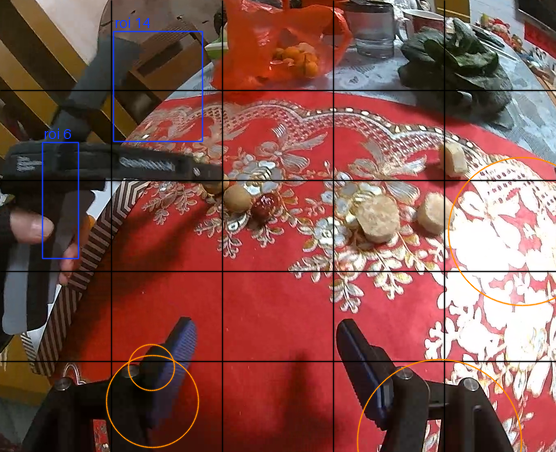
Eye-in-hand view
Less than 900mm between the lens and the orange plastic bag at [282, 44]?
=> yes
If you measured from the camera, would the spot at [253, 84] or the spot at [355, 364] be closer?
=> the spot at [355, 364]
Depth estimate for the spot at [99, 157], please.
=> approx. 104mm
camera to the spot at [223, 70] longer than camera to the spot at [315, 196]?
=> yes
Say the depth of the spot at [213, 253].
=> approx. 212mm
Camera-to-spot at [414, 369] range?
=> approx. 122mm
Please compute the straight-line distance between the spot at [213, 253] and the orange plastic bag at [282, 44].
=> approx. 410mm
